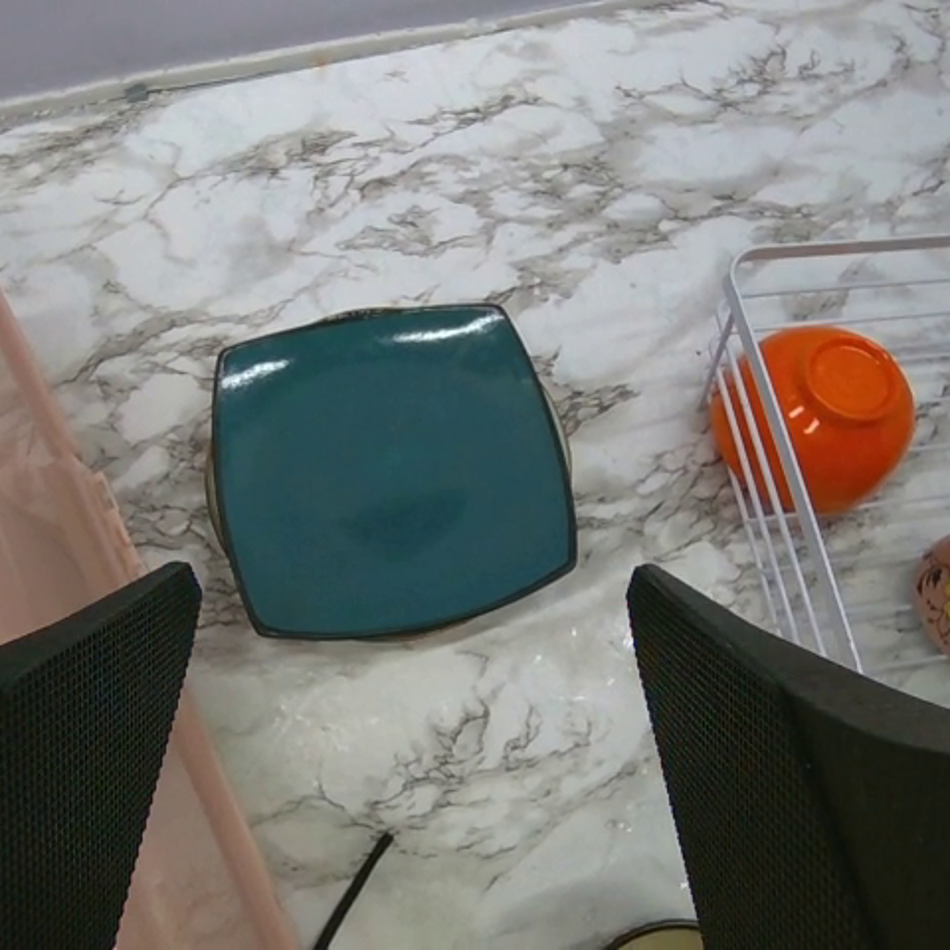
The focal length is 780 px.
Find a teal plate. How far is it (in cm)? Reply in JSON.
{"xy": [388, 483], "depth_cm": 42.0}
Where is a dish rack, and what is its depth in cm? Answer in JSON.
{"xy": [899, 287], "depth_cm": 53.1}
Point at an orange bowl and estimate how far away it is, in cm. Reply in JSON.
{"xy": [846, 404], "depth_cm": 39.6}
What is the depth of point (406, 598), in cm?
39.4
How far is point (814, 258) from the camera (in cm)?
53.6
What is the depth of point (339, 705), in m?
0.410
